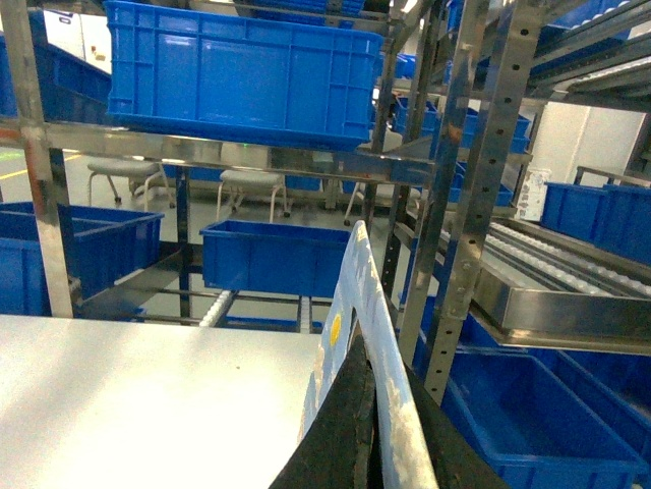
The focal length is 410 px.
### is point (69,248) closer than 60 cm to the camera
no

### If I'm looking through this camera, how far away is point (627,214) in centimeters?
roughly 100.7 cm

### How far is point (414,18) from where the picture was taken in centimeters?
roughly 109.7 cm

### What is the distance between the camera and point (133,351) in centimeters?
roughly 68.1 cm

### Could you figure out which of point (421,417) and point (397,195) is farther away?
point (397,195)

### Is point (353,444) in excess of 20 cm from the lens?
no

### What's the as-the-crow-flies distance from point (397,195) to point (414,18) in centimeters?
roughly 51.1 cm

